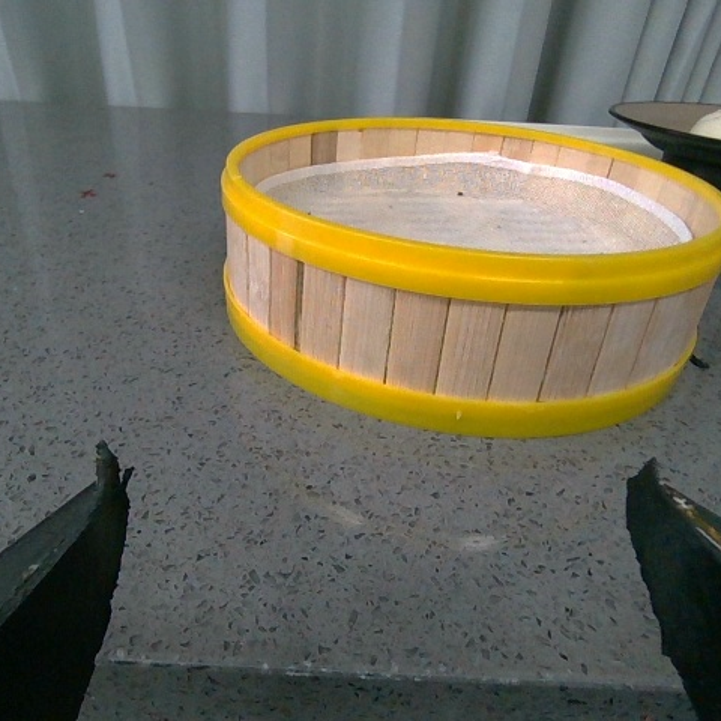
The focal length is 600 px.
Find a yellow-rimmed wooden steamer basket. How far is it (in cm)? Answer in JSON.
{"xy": [427, 334], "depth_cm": 19.7}
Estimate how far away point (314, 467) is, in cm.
19.7
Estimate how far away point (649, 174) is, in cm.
30.4
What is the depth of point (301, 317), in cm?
21.8
